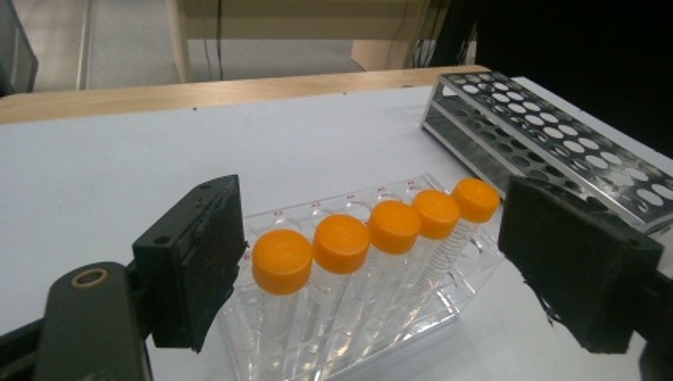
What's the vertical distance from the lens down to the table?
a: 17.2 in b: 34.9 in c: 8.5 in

c

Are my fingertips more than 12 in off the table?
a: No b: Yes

a

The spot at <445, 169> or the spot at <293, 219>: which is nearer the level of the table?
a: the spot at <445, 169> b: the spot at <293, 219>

a

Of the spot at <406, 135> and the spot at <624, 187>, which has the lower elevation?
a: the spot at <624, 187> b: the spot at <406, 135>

b

